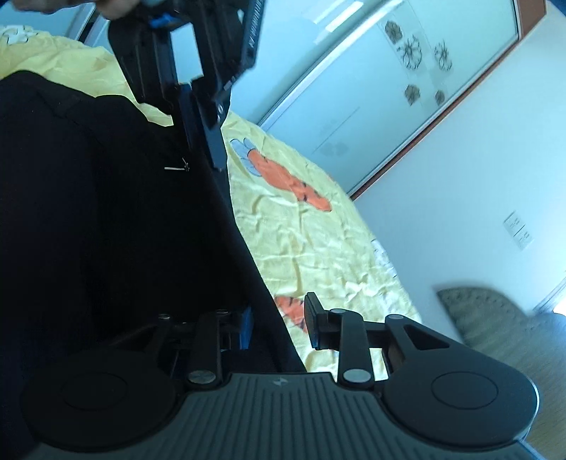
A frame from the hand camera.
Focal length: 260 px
Give the 3D distance separating pixel <362, 56> and pixel <502, 177>. Roughly is fine. Tell me briefly.
Straight-line distance, pixel <362, 56> to pixel <502, 177>: 92 cm.
At what distance from the camera does pixel <168, 75> appear? Roughly is fine. Tell me briefly.
The z-distance from the camera to pixel <168, 75> is 14 cm.
Which of pixel <362, 56> and pixel <93, 311> is at the greater distance from the camera? Tell me briefly.
Comparing pixel <93, 311> and pixel <362, 56>, the more distant object is pixel <362, 56>.
Which object has the greater depth, pixel <350, 52> or pixel <109, 331>? Tell me briefly.
Between pixel <350, 52> and pixel <109, 331>, the one lying at greater depth is pixel <350, 52>.
Which one is less deep in the scene, pixel <365, 17> or pixel <502, 177>? Tell me briefly.
Looking at pixel <365, 17> and pixel <502, 177>, the camera sits closer to pixel <365, 17>.
Distance from pixel <168, 75> to pixel <365, 17>? Roughly is fine. Tell me briefly.
The real-world distance between pixel <365, 17> and pixel <168, 75> is approximately 96 cm.
